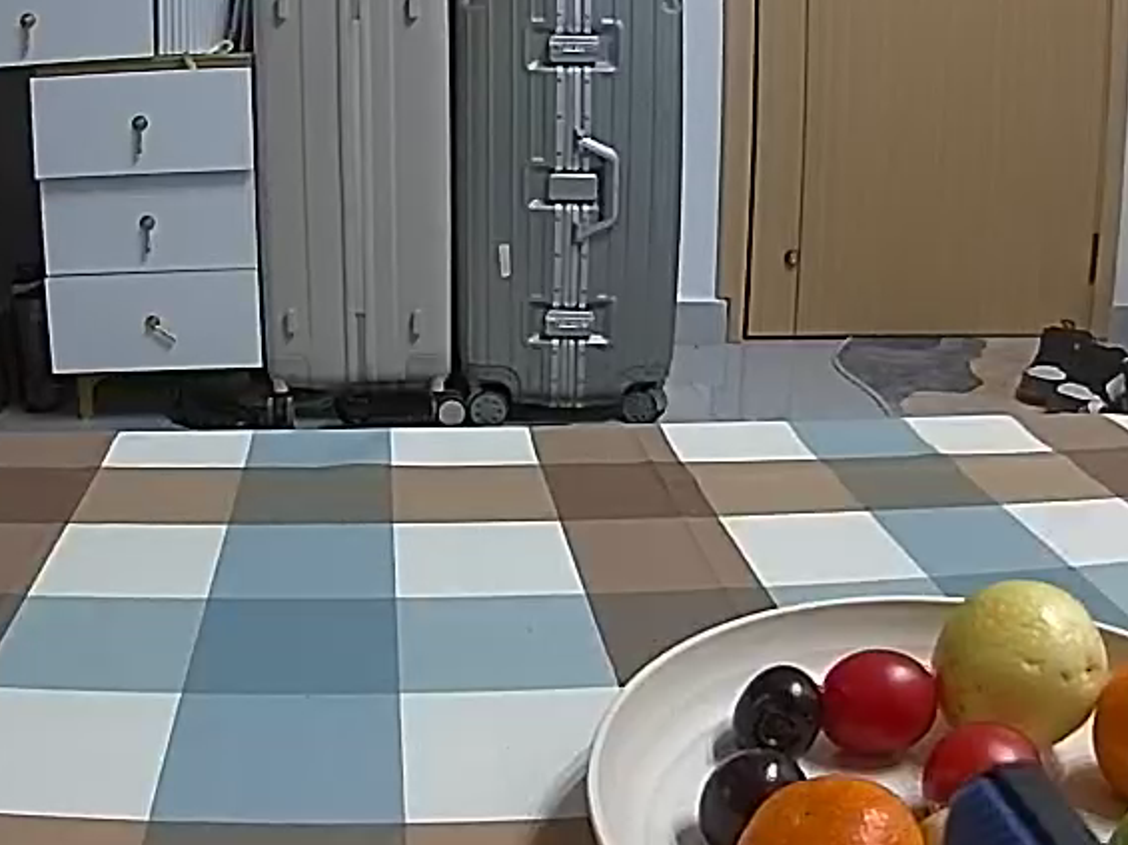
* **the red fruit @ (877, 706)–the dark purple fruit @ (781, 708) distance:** 3 cm
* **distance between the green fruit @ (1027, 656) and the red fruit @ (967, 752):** 4 cm
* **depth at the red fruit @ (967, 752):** 27 cm
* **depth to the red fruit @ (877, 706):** 30 cm
